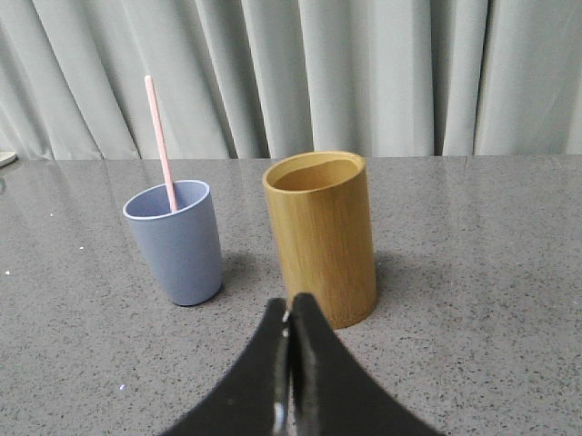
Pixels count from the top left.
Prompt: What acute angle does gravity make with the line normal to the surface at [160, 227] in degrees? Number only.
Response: 85

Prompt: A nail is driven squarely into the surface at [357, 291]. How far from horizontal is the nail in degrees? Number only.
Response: 2

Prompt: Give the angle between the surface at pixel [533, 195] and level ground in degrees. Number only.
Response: 0

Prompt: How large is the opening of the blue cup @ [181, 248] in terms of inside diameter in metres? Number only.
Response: 0.074

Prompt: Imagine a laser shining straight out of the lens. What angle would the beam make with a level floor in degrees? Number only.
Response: 28

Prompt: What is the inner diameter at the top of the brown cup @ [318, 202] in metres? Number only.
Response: 0.076

